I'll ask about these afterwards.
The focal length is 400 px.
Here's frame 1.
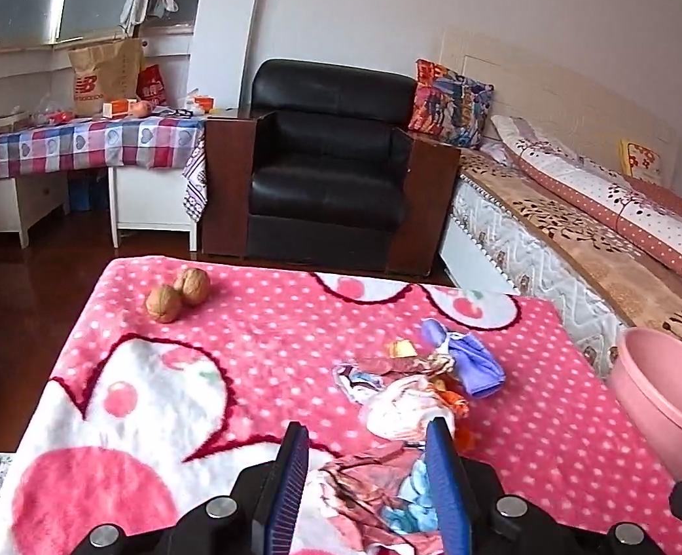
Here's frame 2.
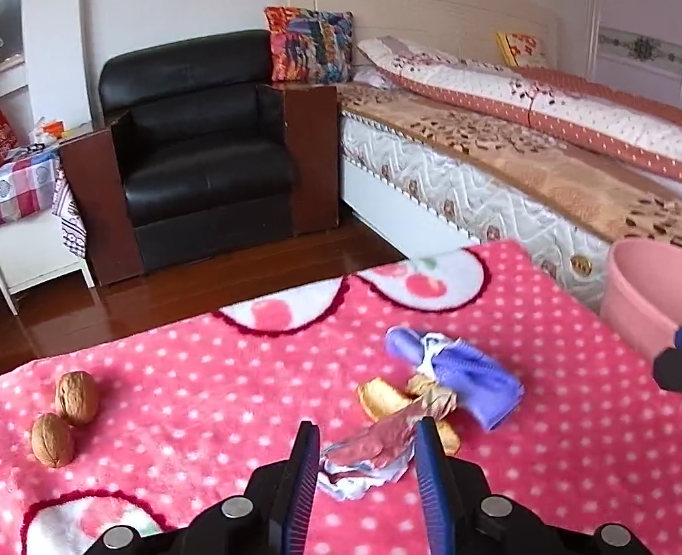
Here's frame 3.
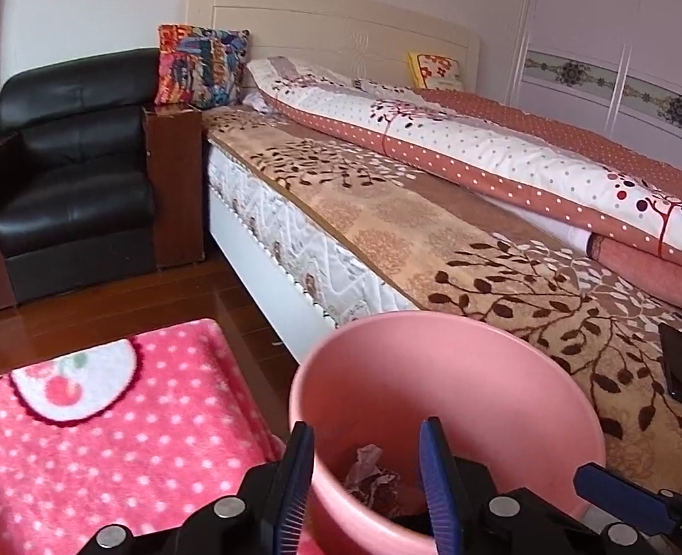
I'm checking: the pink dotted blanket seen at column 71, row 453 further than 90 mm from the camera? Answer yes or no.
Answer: Yes.
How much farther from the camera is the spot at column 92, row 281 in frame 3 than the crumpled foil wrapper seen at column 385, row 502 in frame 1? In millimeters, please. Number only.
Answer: 972
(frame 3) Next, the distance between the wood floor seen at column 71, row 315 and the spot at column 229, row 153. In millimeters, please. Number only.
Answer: 712
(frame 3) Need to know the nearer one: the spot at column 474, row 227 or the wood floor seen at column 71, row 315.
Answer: spot at column 474, row 227
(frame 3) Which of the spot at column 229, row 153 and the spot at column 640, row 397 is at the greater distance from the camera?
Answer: spot at column 229, row 153
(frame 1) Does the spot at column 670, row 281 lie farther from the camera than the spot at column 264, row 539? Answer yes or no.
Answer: Yes.
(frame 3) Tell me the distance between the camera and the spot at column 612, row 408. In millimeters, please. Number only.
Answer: 287
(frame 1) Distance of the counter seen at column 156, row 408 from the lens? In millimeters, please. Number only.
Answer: 251
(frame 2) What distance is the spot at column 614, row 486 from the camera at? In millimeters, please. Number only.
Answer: 177
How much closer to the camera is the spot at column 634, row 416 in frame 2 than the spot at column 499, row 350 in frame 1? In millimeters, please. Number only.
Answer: 160
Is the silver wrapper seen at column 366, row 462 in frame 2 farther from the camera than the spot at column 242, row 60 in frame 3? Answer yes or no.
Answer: No.
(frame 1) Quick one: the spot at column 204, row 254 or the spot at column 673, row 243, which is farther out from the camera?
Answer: spot at column 204, row 254
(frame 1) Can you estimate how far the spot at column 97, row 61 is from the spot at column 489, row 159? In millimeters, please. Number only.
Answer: 1768
